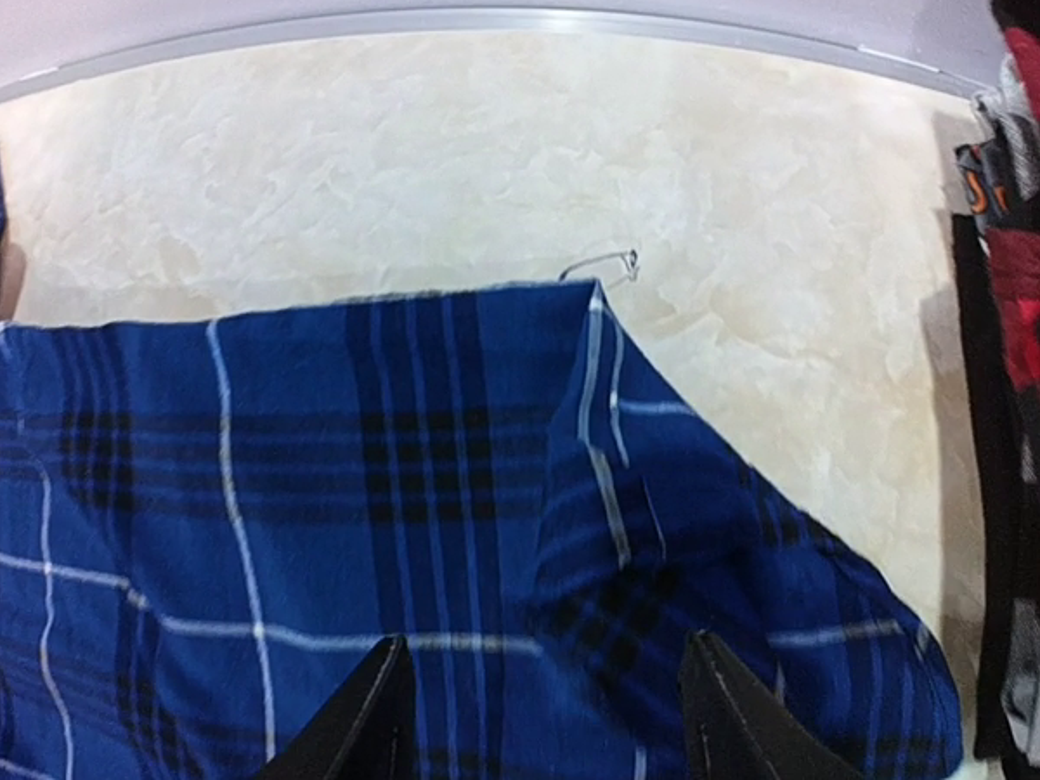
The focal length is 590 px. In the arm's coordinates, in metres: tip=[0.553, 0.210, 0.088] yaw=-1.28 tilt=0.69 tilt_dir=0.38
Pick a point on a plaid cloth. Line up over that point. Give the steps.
Plaid cloth: pixel (231, 501)
Where the gripper would land: (560, 621)
Offset right in the picture ≈ -0.103 m
Offset up in the picture ≈ 0.029 m
Picture right, in the arm's axes = (cos(yaw), sin(yaw)) = (cos(-1.28), sin(-1.28)) = (0.287, -0.958)
Picture up, in the arm's axes = (-sin(yaw), cos(yaw)) = (0.958, 0.287)
Move = offset right × picture right + offset up × picture up = -0.103 × (0.287, -0.958) + 0.029 × (0.958, 0.287) = (-0.002, 0.107) m
New position = tip + move = (0.553, 0.210) + (-0.002, 0.107) = (0.551, 0.317) m
Distance to move = √((-0.002)² + 0.107²) = 0.107 m
Already lined up (within 0.02 m)? 0.107 ≥ 0.02, so no
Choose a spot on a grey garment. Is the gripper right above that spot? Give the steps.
Grey garment: pixel (1028, 155)
Where the gripper would land: (560, 621)
Offset right in the picture ≈ 0.134 m
Offset up in the picture ≈ 0.107 m
Picture right, in the arm's axes = (cos(yaw), sin(yaw)) = (cos(-1.28), sin(-1.28)) = (0.287, -0.958)
Picture up, in the arm's axes = (-sin(yaw), cos(yaw)) = (0.958, 0.287)
Move = offset right × picture right + offset up × picture up = 0.134 × (0.287, -0.958) + 0.107 × (0.958, 0.287) = (0.141, -0.098) m
New position = tip + move = (0.553, 0.210) + (0.141, -0.098) = (0.694, 0.112) m
Distance to move = √(0.141² + (-0.098)²) = 0.172 m
Lined up (within 0.02 m)? 0.172 ≥ 0.02, so no
